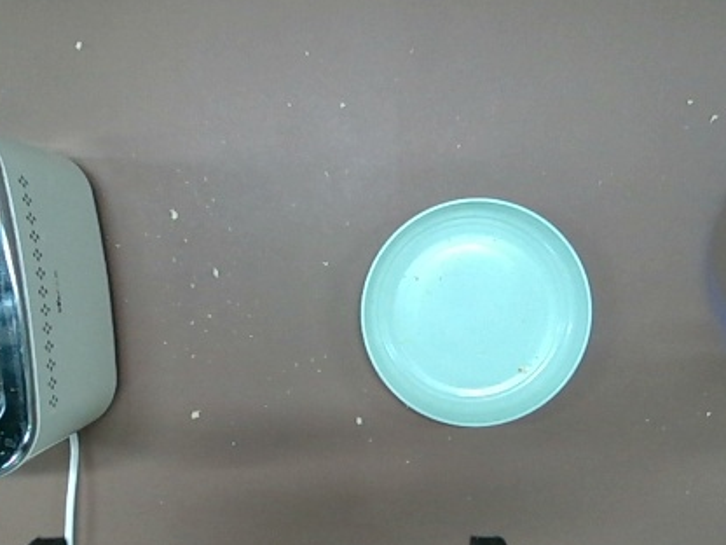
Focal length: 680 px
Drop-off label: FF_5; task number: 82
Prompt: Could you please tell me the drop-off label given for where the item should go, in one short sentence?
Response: The drop-off label is FF_5.

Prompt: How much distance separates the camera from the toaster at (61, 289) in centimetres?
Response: 49.7

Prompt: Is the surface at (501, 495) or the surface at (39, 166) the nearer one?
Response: surface at (39, 166)

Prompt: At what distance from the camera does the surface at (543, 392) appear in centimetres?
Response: 60.2

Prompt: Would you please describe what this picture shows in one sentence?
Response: A brownish-grey surface scattered with crumbs is seen from above, with a pale mint plate right of centre, part of a toaster with a white cord at the left edge, and a sliver of a dark bluish object at the right edge.

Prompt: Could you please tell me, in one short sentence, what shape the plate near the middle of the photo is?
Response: The plate is round.

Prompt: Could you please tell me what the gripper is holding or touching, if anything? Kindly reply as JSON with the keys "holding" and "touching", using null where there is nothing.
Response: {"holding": null, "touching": null}

